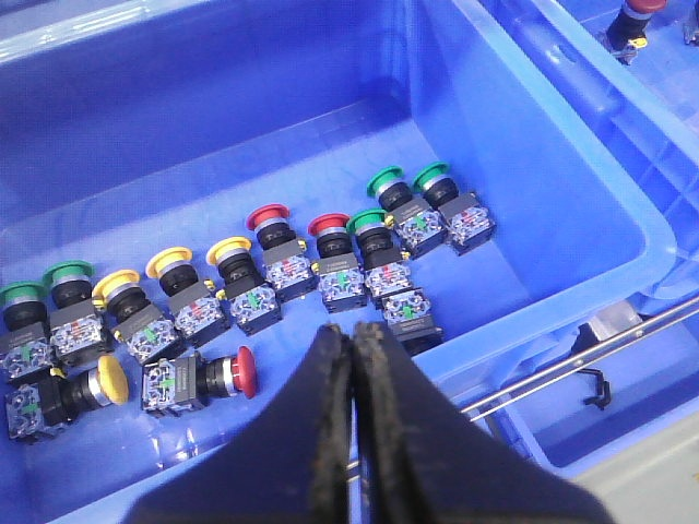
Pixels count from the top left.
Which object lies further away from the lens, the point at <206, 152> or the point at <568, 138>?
point at <206, 152>
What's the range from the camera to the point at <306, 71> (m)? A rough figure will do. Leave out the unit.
0.48
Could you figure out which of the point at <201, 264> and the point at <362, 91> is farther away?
point at <362, 91>
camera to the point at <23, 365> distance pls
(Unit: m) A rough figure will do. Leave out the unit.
0.39
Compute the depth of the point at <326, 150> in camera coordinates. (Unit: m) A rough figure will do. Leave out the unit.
0.52
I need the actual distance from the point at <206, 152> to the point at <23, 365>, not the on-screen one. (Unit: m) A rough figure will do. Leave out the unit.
0.24
